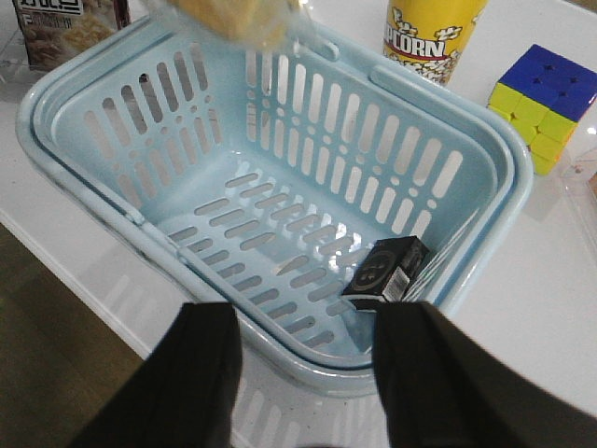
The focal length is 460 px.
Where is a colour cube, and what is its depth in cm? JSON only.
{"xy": [546, 98], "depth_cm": 47.4}
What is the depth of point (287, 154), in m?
0.489
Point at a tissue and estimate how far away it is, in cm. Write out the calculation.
Position in the image: (387, 271)
Edges: (361, 309), (413, 236)
Apparent size = sqrt((413 - 361)**2 + (309 - 236)**2) = 90 px
Real size ~ 8.1 cm
Distance from the camera = focal length * real size / apparent size = 460 * 8.1 / 90 = 41.4 cm
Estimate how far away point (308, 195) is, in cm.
50.1
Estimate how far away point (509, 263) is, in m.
0.473
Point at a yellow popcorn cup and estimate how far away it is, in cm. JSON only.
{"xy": [434, 28], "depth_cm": 49.0}
